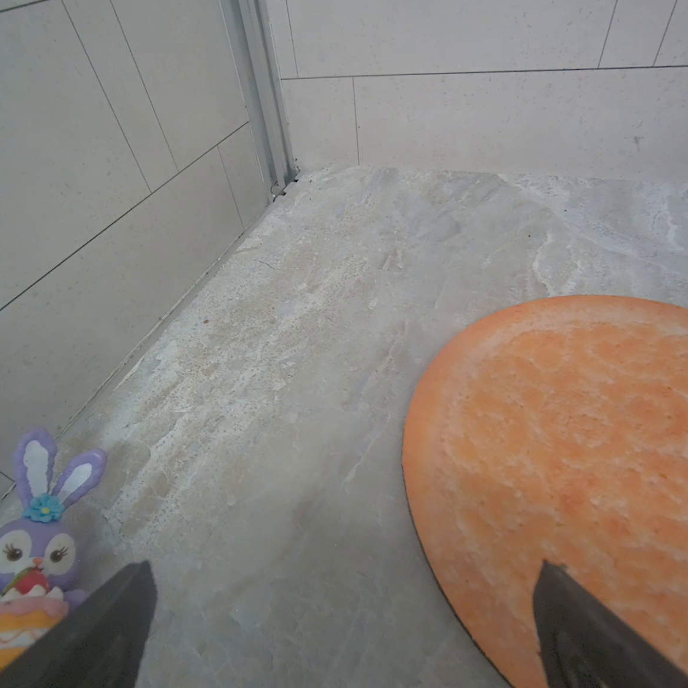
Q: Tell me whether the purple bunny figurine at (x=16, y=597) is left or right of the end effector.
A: Left
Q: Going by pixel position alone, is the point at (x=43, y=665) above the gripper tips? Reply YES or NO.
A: NO
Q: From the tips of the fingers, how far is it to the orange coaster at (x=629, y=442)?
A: 14.0 cm
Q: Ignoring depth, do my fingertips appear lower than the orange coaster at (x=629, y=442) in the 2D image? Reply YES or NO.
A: YES
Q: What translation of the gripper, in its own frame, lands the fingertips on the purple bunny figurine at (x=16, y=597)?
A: Left: 11.1 cm, down: 4.3 cm, forward: 2.0 cm
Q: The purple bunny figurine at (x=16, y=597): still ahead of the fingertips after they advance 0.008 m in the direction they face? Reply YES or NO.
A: YES
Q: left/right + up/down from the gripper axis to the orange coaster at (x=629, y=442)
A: Right: 11.9 cm, down: 2.3 cm
